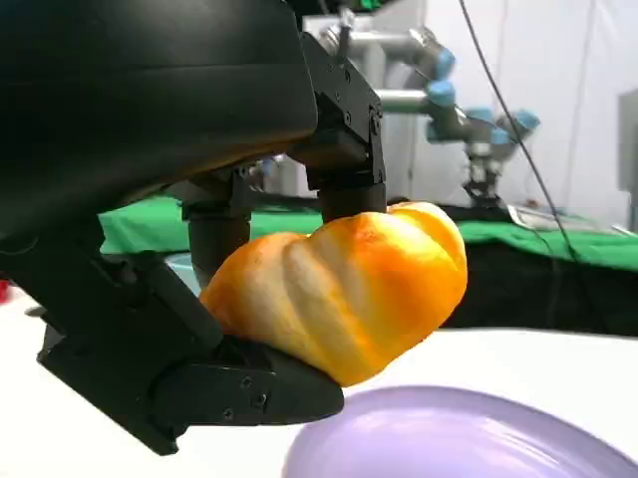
Locate a plate and estimate the distance from the camera (m). (Use 'None' if it's out of view.)
Answer: (459, 438), 0.273 meters
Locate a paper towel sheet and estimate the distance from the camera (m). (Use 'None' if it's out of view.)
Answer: None
What distance is pixel (615, 429) from the camera at in m? Digits only.
Answer: 0.294
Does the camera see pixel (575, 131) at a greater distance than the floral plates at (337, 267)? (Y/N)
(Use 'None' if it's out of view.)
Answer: None
